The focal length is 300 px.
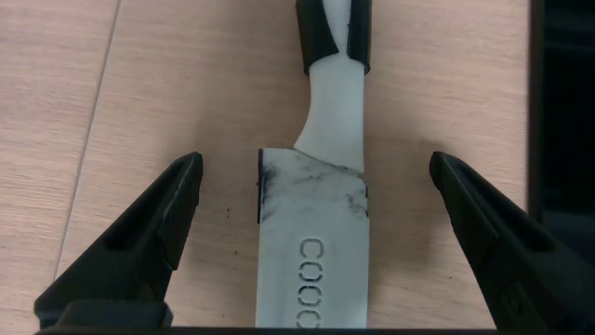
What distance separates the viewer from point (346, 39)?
118 mm

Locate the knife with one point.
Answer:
[316, 223]
